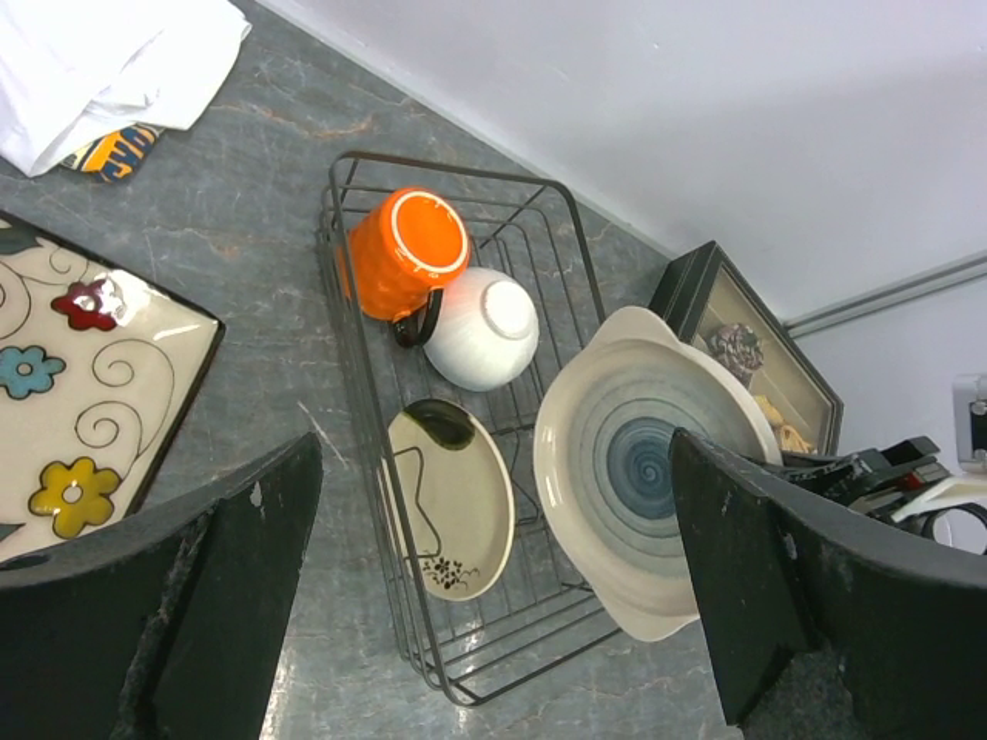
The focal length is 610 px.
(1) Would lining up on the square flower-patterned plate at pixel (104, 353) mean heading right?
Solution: no
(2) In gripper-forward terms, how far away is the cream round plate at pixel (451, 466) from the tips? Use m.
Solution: 0.158m
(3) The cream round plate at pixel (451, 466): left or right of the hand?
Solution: left
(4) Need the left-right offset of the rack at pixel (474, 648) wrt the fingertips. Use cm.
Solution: left 2.3cm
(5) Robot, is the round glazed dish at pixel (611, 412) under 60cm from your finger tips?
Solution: yes
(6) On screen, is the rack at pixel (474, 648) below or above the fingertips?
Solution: below
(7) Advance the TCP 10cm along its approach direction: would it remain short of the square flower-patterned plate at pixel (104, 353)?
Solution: yes
